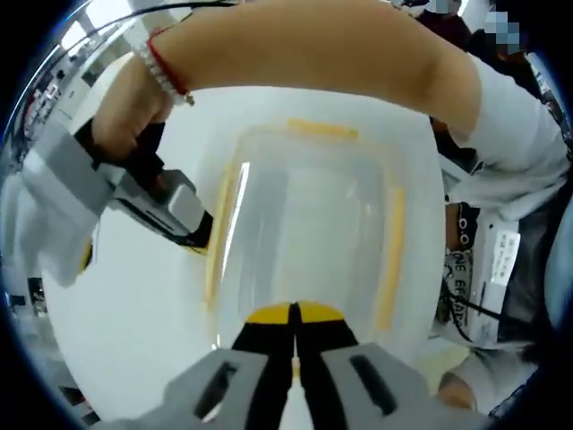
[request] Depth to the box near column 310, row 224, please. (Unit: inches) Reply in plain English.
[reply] The range from the camera to the box near column 310, row 224 is 8 in.
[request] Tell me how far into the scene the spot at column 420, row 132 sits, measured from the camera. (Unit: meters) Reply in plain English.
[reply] The spot at column 420, row 132 lies at roughly 0.24 m from the camera.
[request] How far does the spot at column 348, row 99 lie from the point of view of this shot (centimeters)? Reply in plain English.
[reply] In camera coordinates, the spot at column 348, row 99 has a depth of 25 cm.
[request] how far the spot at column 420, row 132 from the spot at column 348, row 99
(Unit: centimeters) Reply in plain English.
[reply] distance from the spot at column 420, row 132 to the spot at column 348, row 99 is roughly 13 cm
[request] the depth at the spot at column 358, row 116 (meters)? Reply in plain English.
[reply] The distance between the lens and the spot at column 358, row 116 is 0.24 m.
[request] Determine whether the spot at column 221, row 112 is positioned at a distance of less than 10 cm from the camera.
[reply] no
